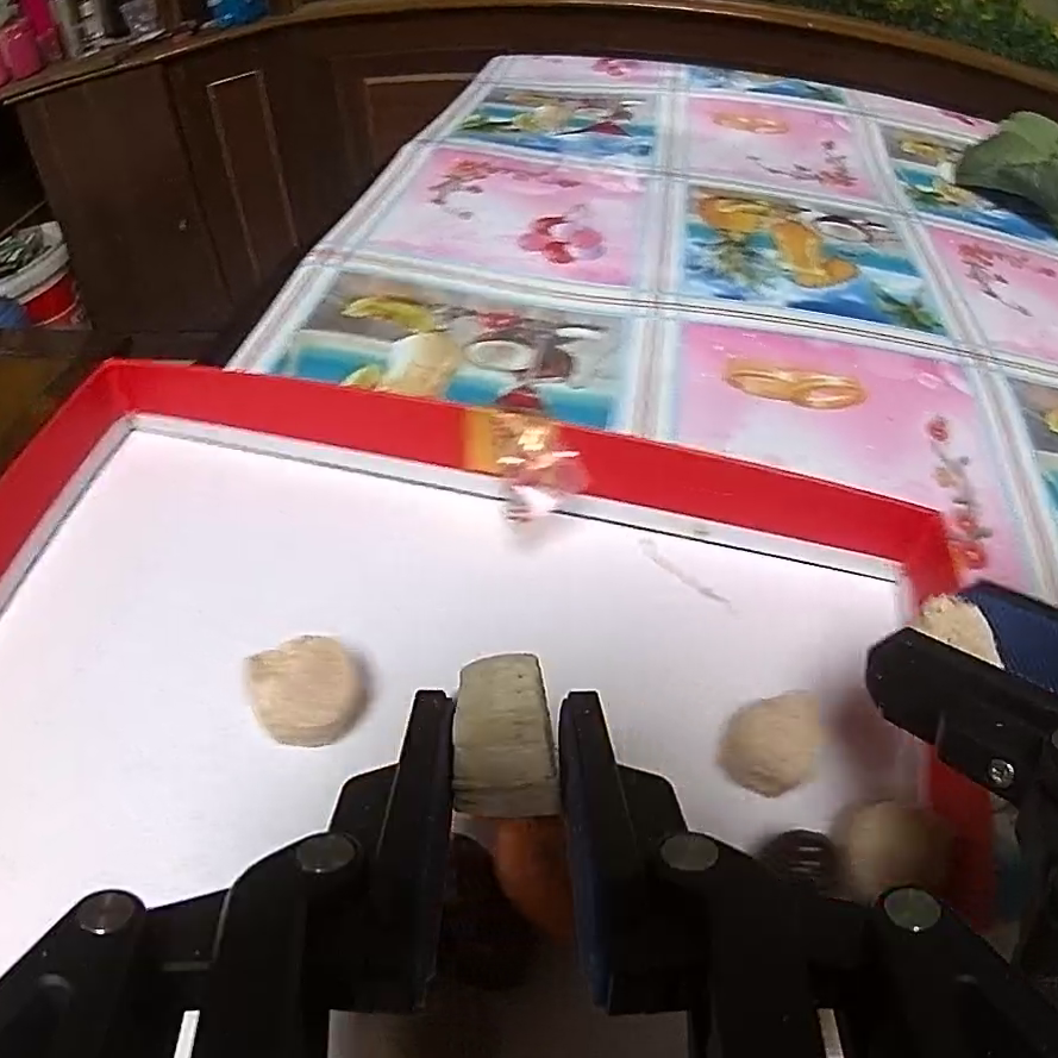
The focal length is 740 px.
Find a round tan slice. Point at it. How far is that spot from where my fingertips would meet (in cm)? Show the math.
Where the fingertips would meet: at (505, 714), depth ≈ 13.1 cm
Round tan slice: at (306, 686), depth ≈ 15.2 cm
Forward = object depth − fingertip depth = 15.2 − 13.1 = 2.1 cm
Right of the fingertips ≈ -4.3 cm
Down from the fingertips ≈ 0.0 cm
Total distance = √(forward² + right² + down²) = √(2.1² + (-4.3)² + 0.0²) = 4.8 cm
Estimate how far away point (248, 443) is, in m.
0.219
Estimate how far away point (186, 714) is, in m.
0.161
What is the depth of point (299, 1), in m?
1.059
